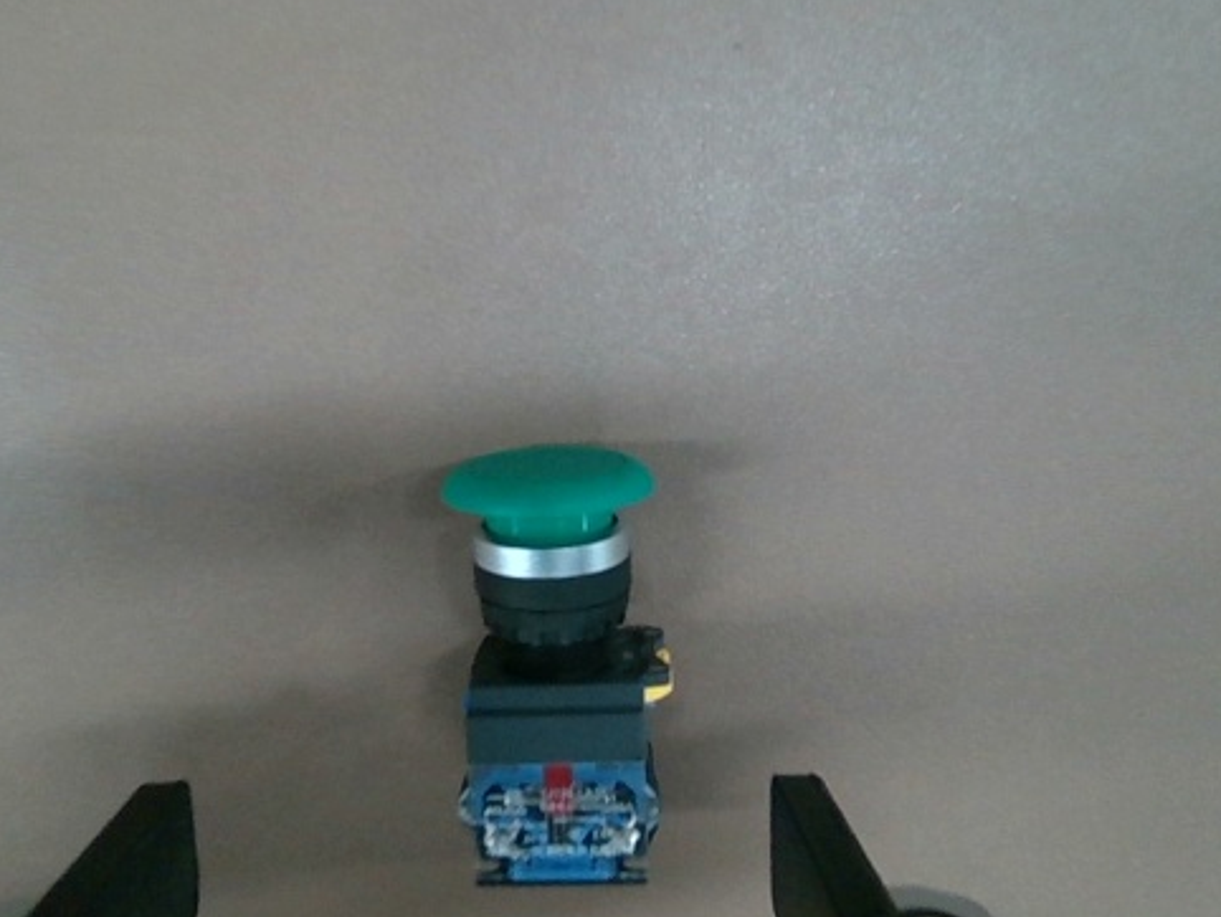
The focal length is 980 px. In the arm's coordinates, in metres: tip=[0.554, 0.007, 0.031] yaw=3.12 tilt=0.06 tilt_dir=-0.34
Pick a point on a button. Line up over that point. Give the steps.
Button: pixel (553, 687)
Going straight down, the gripper lands at: (494, 754)
Error right in the picture ≈ 0.011 m
Error up in the picture ≈ 0.013 m
Picture right, in the arm's axes = (cos(yaw), sin(yaw)) = (cos(3.12), sin(3.12)) = (-1.000, 0.022)
Picture up, in the arm's axes = (-sin(yaw), cos(yaw)) = (-0.022, -1.000)
Move = error right × picture right + error up × picture up = 0.011 × (-1.000, 0.022) + 0.013 × (-0.022, -1.000) = (-0.011, -0.013) m
New position = tip + move = (0.554, 0.007) + (-0.011, -0.013) = (0.543, -0.006) m
Length of the move = √((-0.011)² + (-0.013)²) = 0.017 m
Already lined up (within 0.02 m)? 0.017 < 0.02, so yes
